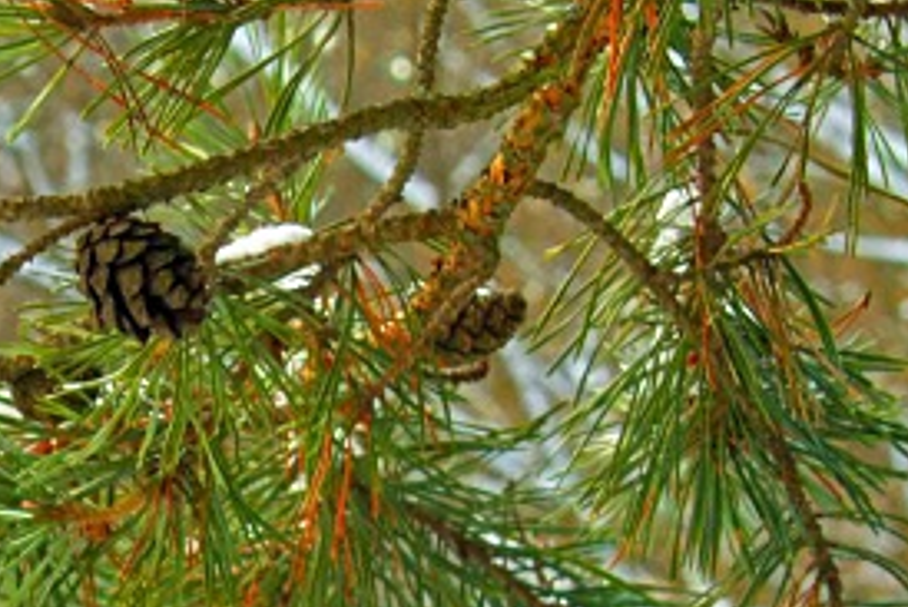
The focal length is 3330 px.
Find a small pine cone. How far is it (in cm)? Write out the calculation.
Pixel: (140, 280)
Edge pixels: (81, 237), (203, 320)
Span in the image = sqrt((203 - 81)^2 + (320 - 237)^2) = 148 px
True span: about 4.1 cm
Distance from the camera = focal length * true span / span in the image = 3330 * 4.1 / 148 = 92.2 cm
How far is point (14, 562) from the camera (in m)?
1.034
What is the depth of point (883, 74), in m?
1.040
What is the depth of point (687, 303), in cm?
103.6
